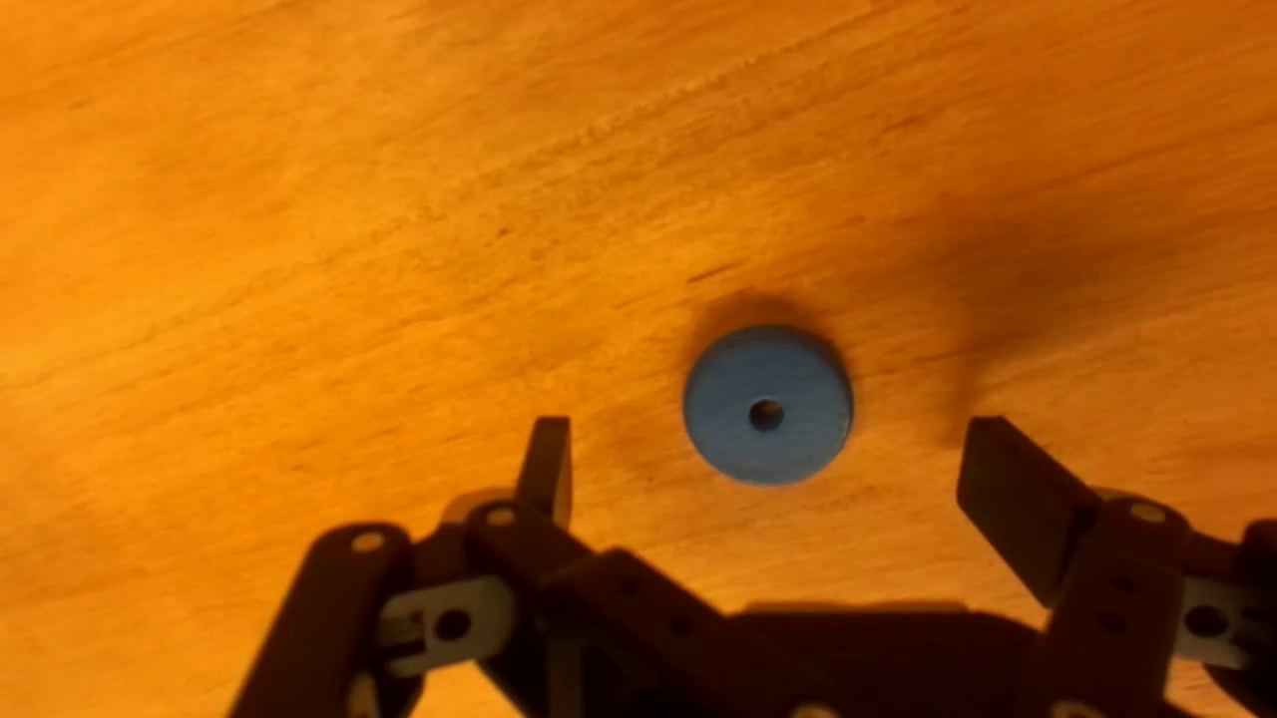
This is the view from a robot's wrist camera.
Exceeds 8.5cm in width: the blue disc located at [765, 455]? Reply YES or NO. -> NO.
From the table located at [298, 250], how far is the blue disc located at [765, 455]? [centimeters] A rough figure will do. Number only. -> 12
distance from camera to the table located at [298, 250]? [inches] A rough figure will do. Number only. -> 7
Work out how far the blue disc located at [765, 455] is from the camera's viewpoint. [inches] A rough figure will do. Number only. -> 7
